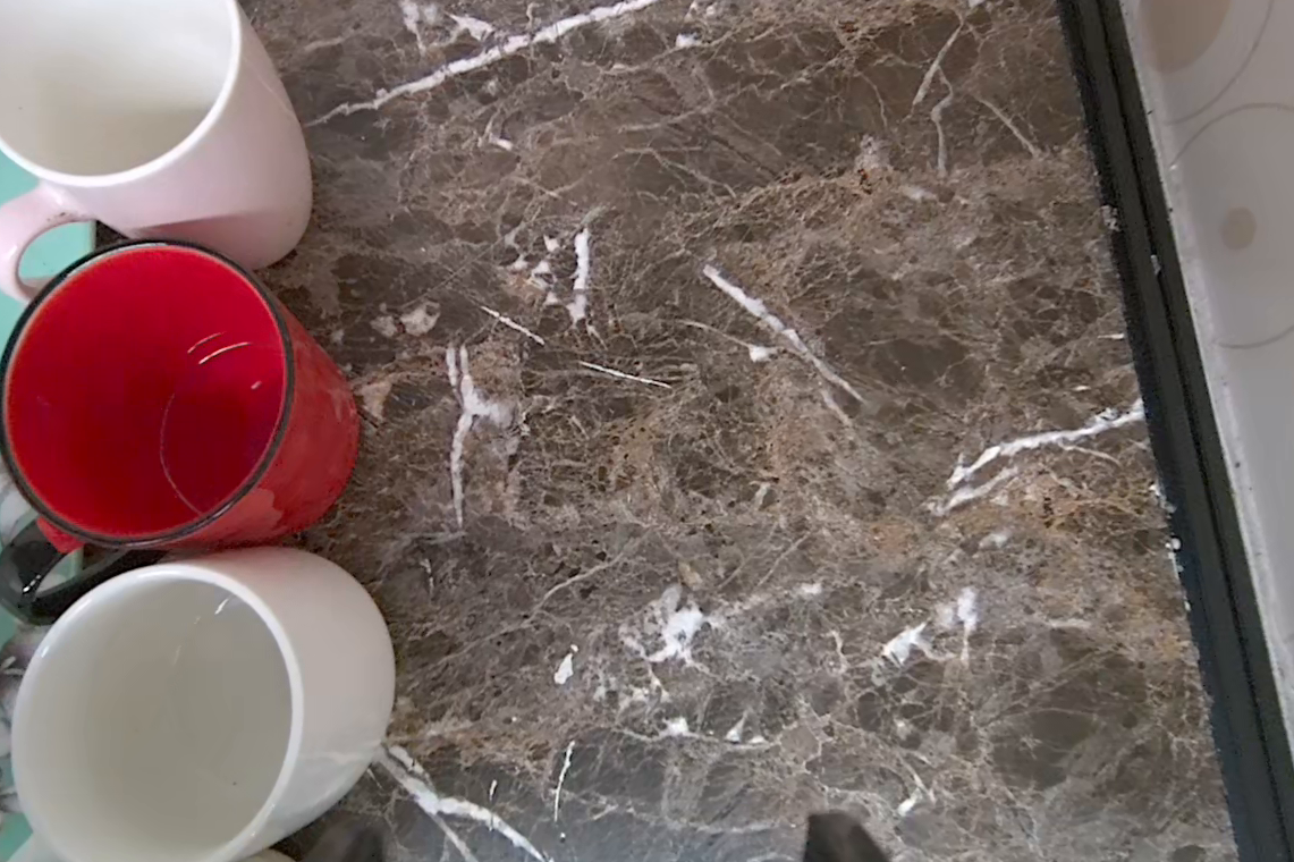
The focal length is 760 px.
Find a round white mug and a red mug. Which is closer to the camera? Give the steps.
Round white mug: at (123, 75), depth ≈ 26.2 cm
Red mug: at (176, 406), depth ≈ 29.3 cm
Comparison: 26.2 < 29.3
Answer: round white mug
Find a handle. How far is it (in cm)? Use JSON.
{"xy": [47, 208], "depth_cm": 23.4}
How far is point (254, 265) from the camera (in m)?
0.314
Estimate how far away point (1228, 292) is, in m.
0.365
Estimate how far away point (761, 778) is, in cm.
29.4
